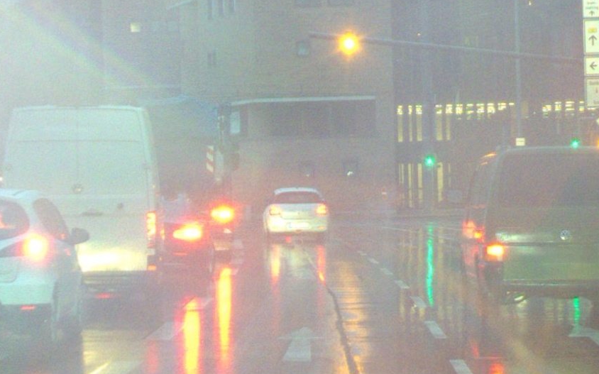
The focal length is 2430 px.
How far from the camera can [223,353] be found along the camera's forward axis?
173ft

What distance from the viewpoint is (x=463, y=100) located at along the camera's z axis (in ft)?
261

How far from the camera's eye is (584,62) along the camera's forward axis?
3112 inches

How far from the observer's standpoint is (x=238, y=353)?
52759 mm

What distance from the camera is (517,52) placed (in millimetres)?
79257

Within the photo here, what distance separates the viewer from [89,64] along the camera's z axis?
251ft

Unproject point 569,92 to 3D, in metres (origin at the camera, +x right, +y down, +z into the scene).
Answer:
(8.81, -3.06, 79.26)

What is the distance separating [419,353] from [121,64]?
532 inches

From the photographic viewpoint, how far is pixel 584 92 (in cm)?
7906

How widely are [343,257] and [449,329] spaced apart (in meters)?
14.3

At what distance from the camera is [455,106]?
261ft

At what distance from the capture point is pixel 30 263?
22214 mm

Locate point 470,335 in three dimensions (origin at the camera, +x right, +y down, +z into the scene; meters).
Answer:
(5.62, 4.83, 79.53)

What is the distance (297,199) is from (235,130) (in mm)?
13439

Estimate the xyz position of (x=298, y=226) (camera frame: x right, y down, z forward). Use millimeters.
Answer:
(-30, 1045, 65878)
